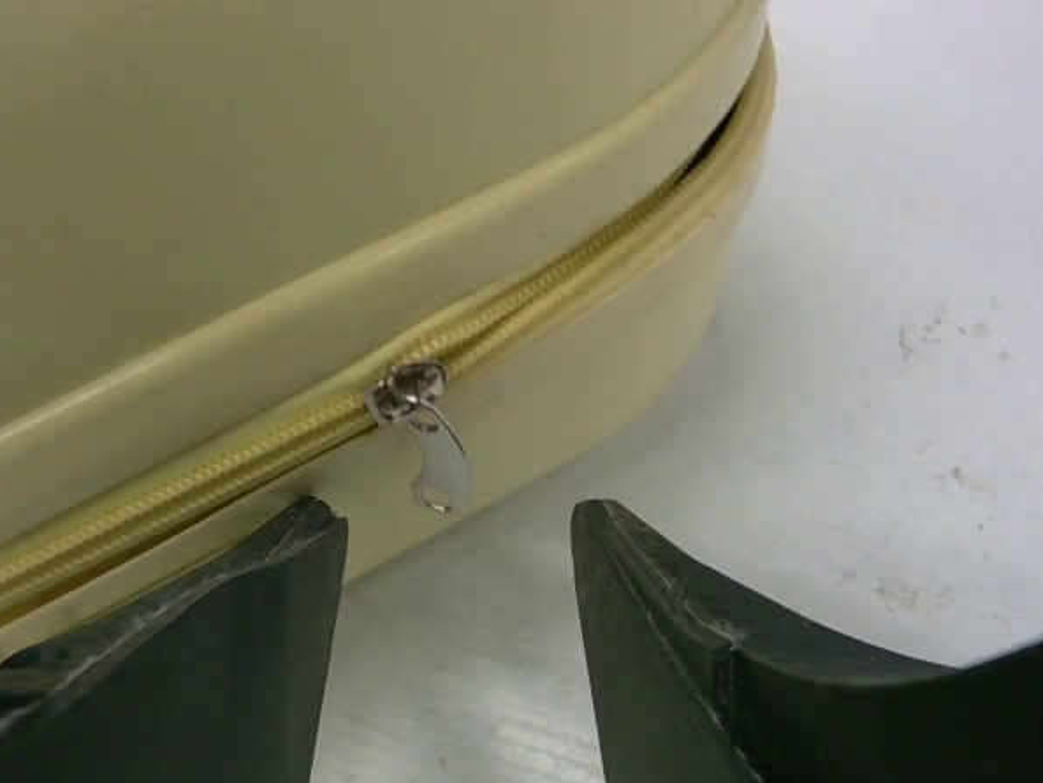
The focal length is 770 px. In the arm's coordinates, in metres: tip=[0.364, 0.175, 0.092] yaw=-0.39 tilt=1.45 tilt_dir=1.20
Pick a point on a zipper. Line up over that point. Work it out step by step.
Zipper: at (2, 585)
Spot straight below the gripper: (510, 646)
Gap right in the image ≈ -0.065 m
Gap up in the image ≈ -0.023 m (as if seen from straight overhead; perspective puts the point's pixel above the landing spot)
Image right, in the arm's axes = (cos(yaw), sin(yaw)) = (cos(-0.39), sin(-0.39)) = (0.925, -0.380)
Image up, in the arm's axes = (-sin(yaw), cos(yaw)) = (0.380, 0.925)
Move = gap right * image right + gap up * image up = -0.065 * (0.925, -0.380) + (-0.023) * (0.380, 0.925) = (-0.069, 0.003) m
New position = tip + move = (0.364, 0.175) + (-0.069, 0.003) = (0.295, 0.178) m
Length of the move = sqrt((-0.069)^2 + 0.003^2) = 0.069 m
Lined up to begin with (within 0.02 m)? 0.069 >= 0.02, so no
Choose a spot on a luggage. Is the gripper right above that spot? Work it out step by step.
Luggage: at (194, 263)
Spot straight below the gripper: (510, 646)
Gap right in the image ≈ -0.027 m
Gap up in the image ≈ 0.013 m
Image right, in the arm's axes = (cos(yaw), sin(yaw)) = (cos(-0.39), sin(-0.39)) = (0.925, -0.380)
Image up, in the arm's axes = (-sin(yaw), cos(yaw)) = (0.380, 0.925)
Move = gap right * image right + gap up * image up = -0.027 * (0.925, -0.380) + 0.013 * (0.380, 0.925) = (-0.020, 0.022) m
New position = tip + move = (0.364, 0.175) + (-0.020, 0.022) = (0.344, 0.197) m
Length of the move = sqrt((-0.020)^2 + 0.022^2) = 0.030 m
Lined up (within 0.02 m)? 0.030 >= 0.02, so no
